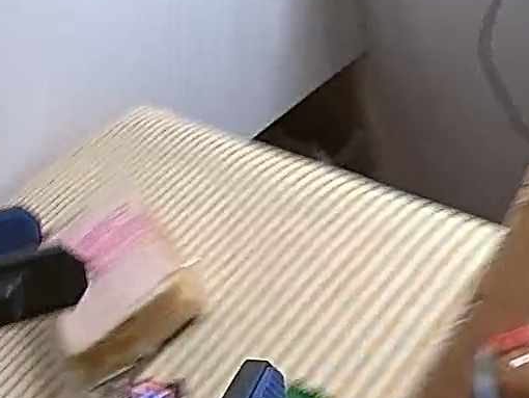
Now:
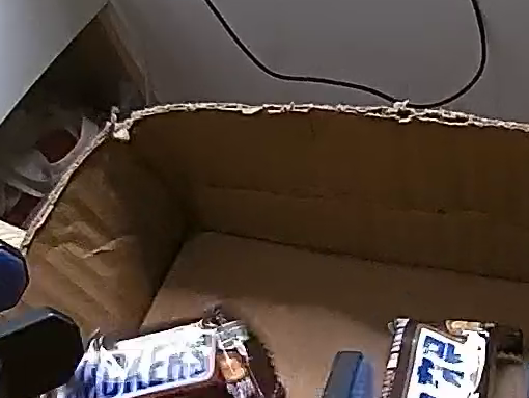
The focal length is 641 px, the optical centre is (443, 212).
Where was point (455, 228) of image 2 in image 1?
out of view
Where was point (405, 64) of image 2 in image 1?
out of view
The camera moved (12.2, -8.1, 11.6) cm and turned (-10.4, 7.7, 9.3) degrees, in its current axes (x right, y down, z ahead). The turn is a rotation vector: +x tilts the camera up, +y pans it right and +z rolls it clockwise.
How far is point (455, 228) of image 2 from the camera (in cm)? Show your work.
In image 1: out of view, so can't triangulate
Estimated depth ~ 19.7 cm
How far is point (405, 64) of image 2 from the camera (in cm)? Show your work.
In image 1: out of view, so can't triangulate
Estimated depth ~ 51.3 cm
